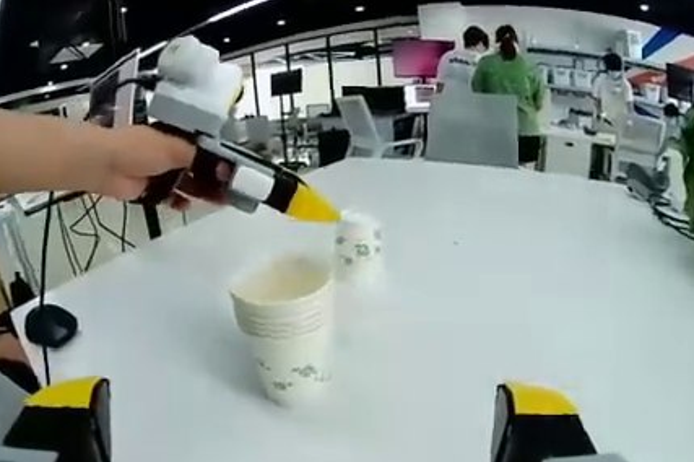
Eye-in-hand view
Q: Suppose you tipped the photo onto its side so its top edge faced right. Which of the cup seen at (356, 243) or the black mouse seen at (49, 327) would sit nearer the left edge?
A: the black mouse
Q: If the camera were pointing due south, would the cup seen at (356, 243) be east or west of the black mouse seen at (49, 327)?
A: west
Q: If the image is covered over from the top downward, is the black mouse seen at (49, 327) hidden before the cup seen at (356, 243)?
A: no
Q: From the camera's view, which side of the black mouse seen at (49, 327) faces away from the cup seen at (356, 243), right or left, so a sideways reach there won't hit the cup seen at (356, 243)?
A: left
